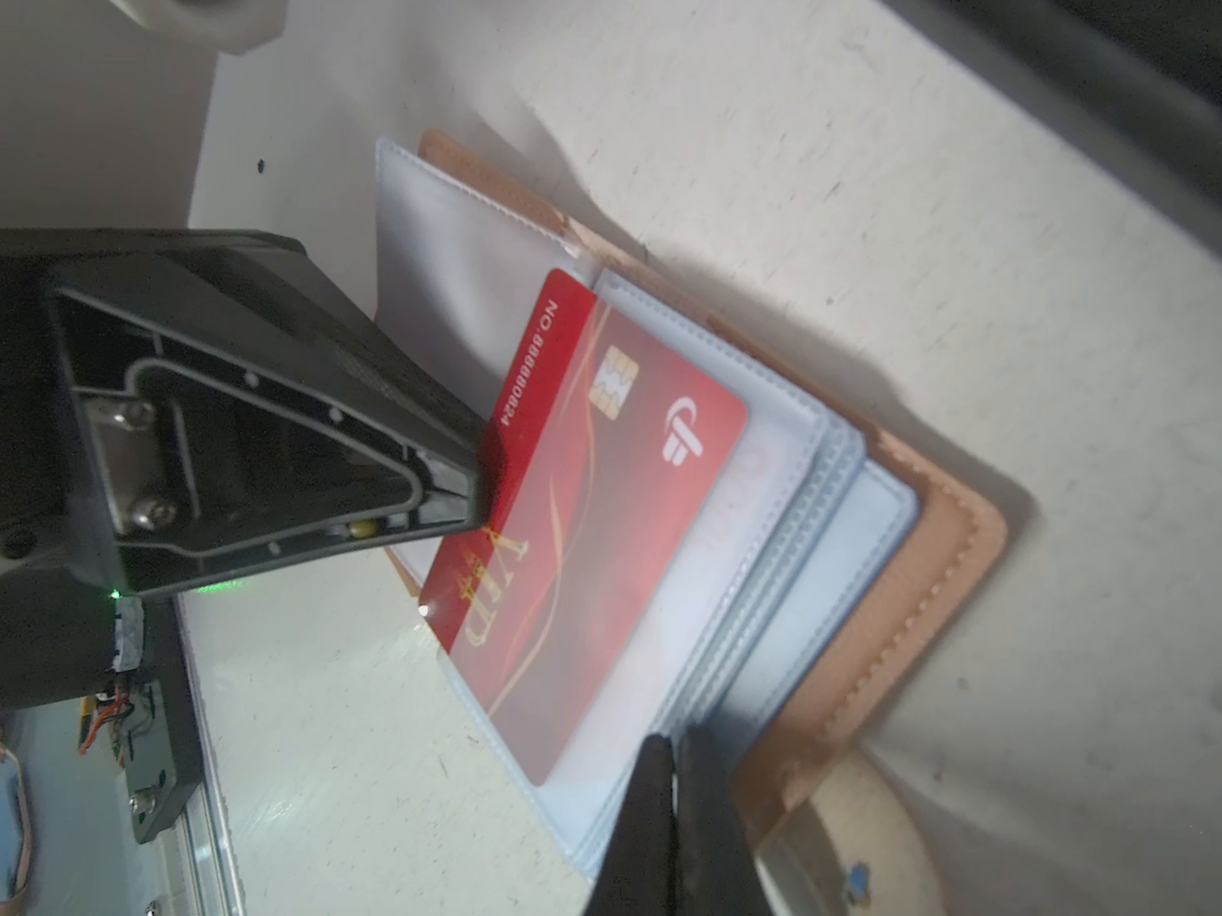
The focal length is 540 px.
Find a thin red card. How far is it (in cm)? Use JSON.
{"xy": [613, 434], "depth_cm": 10.2}
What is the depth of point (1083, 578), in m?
0.07
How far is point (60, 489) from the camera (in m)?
0.12
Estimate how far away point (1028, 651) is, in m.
0.07
